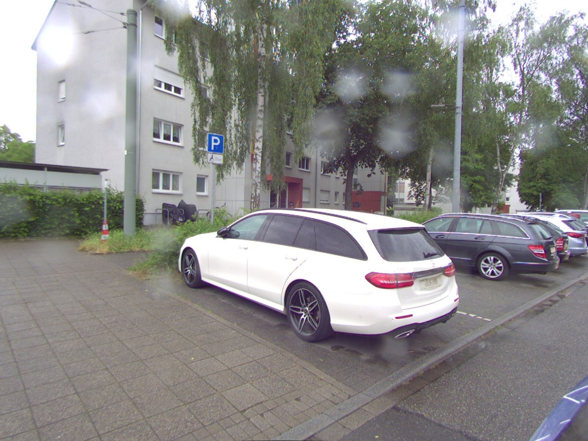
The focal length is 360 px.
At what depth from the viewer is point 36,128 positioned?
23.6m

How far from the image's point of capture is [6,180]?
38.4 ft

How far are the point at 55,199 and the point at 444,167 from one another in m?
28.4

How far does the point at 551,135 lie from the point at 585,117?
474cm

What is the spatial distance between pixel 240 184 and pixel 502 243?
15824 mm

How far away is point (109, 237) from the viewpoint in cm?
988

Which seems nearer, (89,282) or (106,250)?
(89,282)

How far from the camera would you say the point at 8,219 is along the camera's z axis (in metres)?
10.9

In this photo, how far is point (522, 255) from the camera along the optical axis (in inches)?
319

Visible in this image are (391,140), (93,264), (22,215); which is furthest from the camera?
(391,140)

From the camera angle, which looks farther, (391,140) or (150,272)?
(391,140)

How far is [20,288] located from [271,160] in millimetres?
10739

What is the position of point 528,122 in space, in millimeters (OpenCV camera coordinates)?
(18259, -7328, 28960)

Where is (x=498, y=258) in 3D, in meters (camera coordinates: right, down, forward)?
(4.68, 0.85, 8.53)

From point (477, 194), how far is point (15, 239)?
4154 cm

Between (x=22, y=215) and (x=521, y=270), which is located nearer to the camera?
(x=521, y=270)

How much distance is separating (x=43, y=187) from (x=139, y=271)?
7915 mm

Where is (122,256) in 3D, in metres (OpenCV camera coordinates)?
(-4.16, 0.83, 8.71)

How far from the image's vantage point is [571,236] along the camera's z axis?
9.89m

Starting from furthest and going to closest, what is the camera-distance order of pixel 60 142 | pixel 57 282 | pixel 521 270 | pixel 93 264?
pixel 60 142 > pixel 521 270 > pixel 93 264 > pixel 57 282

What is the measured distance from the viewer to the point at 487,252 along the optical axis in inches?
341

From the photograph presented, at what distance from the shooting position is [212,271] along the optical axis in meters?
5.89

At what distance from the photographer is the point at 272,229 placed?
4.92 meters
